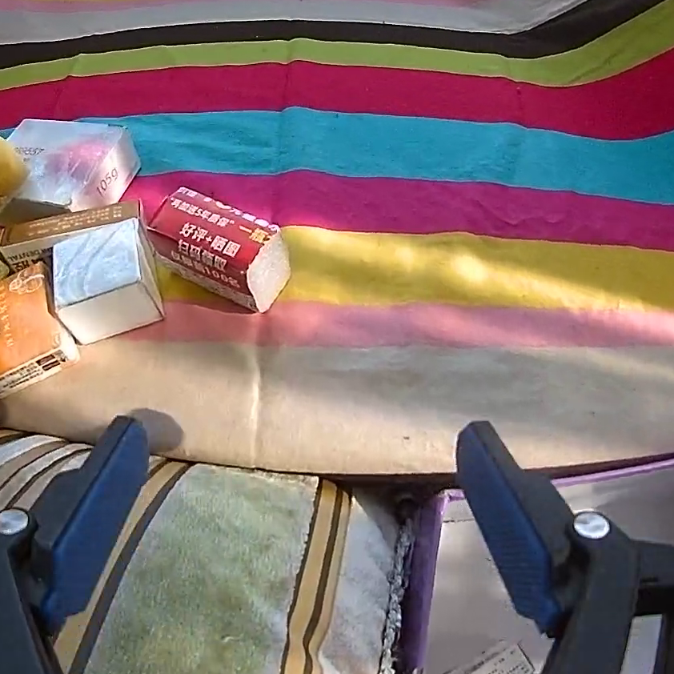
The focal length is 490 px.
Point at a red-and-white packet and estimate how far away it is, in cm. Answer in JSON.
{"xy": [226, 250], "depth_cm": 19.6}
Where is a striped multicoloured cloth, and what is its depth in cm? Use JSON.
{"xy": [503, 112], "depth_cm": 31.7}
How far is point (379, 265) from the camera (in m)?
0.24
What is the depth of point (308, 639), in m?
0.12
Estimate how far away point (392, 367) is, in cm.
21.1
